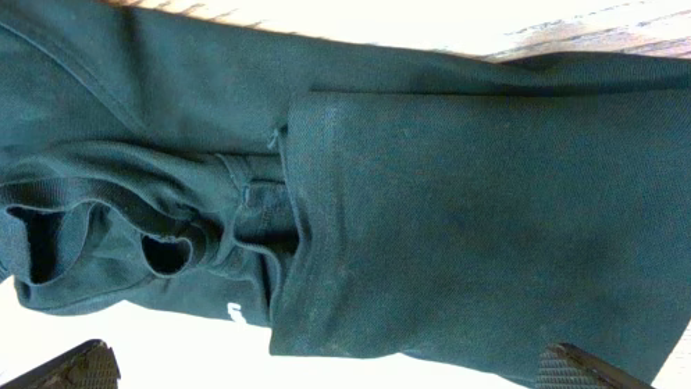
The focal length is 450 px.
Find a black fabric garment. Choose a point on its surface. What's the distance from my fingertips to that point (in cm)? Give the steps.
Where the fingertips would meet: at (325, 366), depth ≈ 9.5 cm
Black fabric garment: at (446, 209), depth ≈ 20.3 cm
Ahead = object depth − fingertip depth = 20.3 − 9.5 = 10.8 cm
Right of the fingertips ≈ 5.4 cm
Down from the fingertips ≈ -3.1 cm
Distance = √(ahead² + right² + down²) = √(10.8² + 5.4² + (-3.1)²) = 12.5 cm
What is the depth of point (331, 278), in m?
0.22
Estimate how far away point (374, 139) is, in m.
0.20
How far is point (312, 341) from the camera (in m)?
0.23
